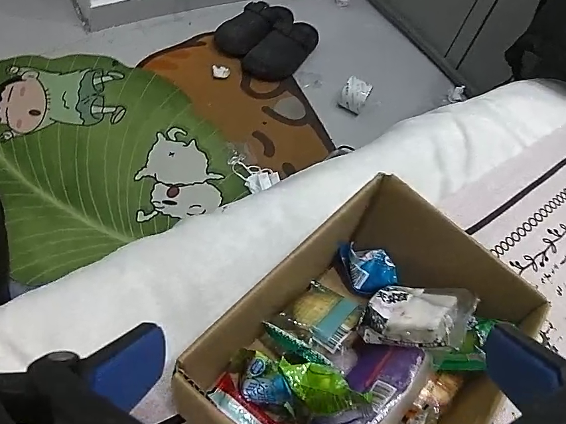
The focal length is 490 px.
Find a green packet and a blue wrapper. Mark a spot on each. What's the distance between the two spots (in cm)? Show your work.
Green packet: pixel (470, 358), depth ≈ 30.8 cm
Blue wrapper: pixel (370, 271), depth ≈ 36.2 cm
Difference in the image plane ≈ 8.2 cm
Depth difference = 36.2 − 30.8 = 5.4 cm
Straight-line distance = √(difference in the image plane² + depth difference²) = √(8.2² + 5.4²) = 9.8 cm
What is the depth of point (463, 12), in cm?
128.6
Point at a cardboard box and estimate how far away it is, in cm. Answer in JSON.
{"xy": [432, 253], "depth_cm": 34.4}
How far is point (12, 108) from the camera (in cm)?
88.9
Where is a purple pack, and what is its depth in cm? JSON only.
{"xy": [385, 370], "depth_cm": 30.0}
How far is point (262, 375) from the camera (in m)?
0.285
